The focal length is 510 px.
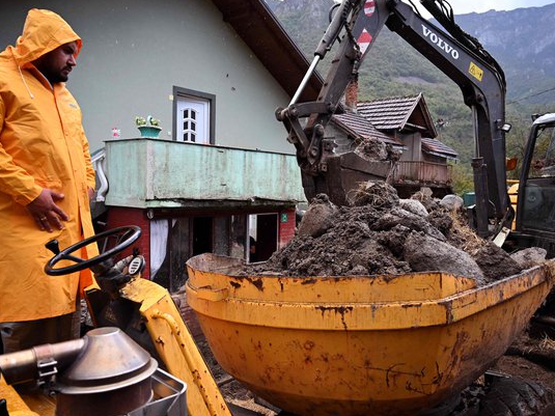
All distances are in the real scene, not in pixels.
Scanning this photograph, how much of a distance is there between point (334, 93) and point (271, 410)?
2.49 metres

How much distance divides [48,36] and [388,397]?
89.7 inches

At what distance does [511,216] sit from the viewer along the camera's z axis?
5.80 m

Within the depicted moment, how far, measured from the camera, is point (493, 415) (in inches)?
105

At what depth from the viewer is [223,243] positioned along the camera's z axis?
8.95m

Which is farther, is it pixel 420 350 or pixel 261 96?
pixel 261 96

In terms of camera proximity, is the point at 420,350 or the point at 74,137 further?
the point at 74,137

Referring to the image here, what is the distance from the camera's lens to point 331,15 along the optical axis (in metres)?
4.52

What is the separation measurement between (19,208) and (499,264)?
99.4 inches

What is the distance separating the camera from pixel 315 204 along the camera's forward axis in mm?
3122

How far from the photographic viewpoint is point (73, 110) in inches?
110

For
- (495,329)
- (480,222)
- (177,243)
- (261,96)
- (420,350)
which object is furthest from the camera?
(261,96)

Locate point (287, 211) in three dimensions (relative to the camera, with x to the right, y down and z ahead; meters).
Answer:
(0.20, 0.06, 9.84)

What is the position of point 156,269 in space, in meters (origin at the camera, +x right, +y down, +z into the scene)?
(-1.83, 0.93, 7.81)

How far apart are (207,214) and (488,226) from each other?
14.9ft

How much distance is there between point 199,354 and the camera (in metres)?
1.92

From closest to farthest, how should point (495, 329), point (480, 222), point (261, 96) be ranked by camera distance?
point (495, 329), point (480, 222), point (261, 96)

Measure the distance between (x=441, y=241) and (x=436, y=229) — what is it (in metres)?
0.22

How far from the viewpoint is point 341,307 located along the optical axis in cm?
195

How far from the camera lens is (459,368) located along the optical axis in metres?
2.13

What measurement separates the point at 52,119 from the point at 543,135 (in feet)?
19.4

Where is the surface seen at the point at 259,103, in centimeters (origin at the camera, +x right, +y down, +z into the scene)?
(-35, -213, 1045)

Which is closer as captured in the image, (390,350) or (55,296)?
(390,350)
